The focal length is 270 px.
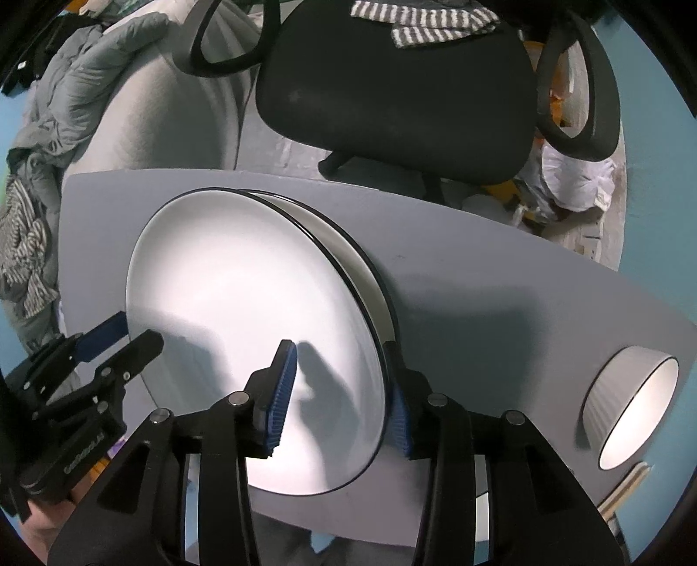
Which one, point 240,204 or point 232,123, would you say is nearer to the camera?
point 240,204

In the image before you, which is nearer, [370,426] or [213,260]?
[370,426]

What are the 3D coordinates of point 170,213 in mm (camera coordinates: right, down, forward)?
(-87, -36, 118)

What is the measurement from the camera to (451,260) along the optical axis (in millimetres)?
141

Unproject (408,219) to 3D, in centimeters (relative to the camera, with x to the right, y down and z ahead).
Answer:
(3.9, -3.4, 14.1)

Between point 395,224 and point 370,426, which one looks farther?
point 395,224

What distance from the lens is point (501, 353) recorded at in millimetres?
145

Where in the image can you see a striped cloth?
[427,22]

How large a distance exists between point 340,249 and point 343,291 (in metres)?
0.017

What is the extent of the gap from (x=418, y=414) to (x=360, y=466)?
2.41 inches

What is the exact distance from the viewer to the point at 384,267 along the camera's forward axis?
5.86 inches

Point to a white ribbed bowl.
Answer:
[631,404]

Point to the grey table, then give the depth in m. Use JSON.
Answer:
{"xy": [501, 284], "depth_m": 0.138}

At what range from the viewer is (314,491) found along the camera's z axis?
0.113m

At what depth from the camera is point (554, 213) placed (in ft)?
1.554

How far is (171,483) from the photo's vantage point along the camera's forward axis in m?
0.043

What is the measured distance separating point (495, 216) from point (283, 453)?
2.216 feet

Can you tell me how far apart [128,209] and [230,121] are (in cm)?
75.8

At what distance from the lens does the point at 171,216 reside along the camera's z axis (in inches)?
4.69

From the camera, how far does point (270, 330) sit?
0.458 ft

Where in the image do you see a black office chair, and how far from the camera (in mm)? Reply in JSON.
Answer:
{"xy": [392, 87], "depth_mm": 305}
